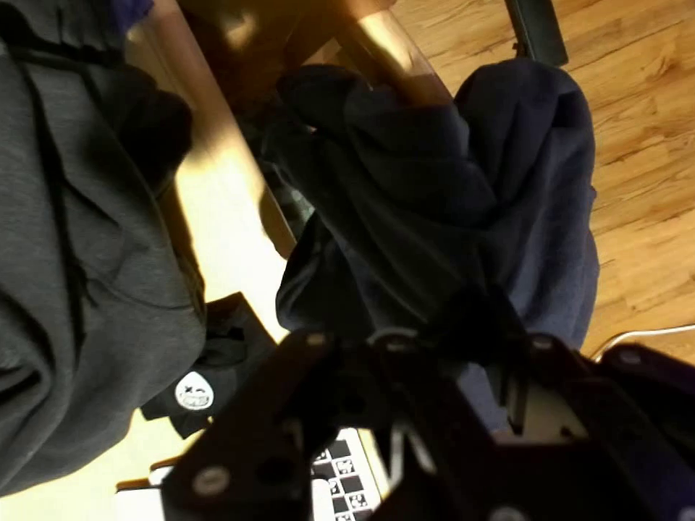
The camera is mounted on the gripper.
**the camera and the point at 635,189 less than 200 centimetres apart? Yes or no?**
yes

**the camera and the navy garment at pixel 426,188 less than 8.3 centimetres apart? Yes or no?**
no

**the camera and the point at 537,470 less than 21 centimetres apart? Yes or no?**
yes

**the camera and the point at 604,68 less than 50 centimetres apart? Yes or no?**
no

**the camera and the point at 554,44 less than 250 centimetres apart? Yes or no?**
yes

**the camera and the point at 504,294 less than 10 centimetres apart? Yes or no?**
no

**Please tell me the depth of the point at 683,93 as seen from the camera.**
about 112.5 centimetres

